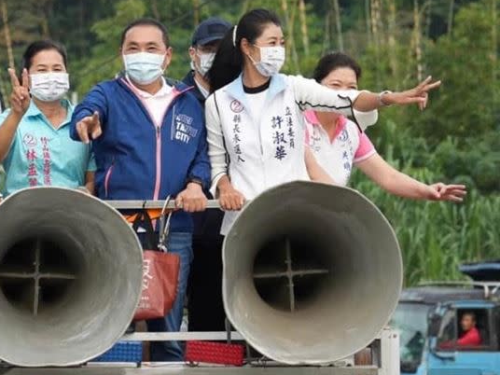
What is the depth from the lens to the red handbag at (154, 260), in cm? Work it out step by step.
Opposite edges: (163, 213), (157, 319)
True size across the line of sight ≈ 38.0 cm
Size in pixels = √((163 − 157)² + (319 − 213)²) = 106 px
Focal length ≈ 1930 px
Distance from the camera = focal length × true size ÷ size in pixels = 1930 × 38.0 ÷ 106 = 691.9 cm
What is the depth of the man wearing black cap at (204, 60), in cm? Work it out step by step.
Opposite edges: (224, 20), (198, 99)
True size across the line of sight ≈ 37.2 cm
Size in pixels = √((224 − 198)² + (99 − 20)²) = 83 px
Distance from the camera = focal length × true size ÷ size in pixels = 1930 × 37.2 ÷ 83 = 865.0 cm
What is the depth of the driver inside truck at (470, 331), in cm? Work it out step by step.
Opposite edges: (469, 311), (469, 347)
True size across the line of sight ≈ 38.8 cm
Size in pixels = 347 − 311 = 36 px
Distance from the camera = focal length × true size ÷ size in pixels = 1930 × 38.8 ÷ 36 = 2080.1 cm
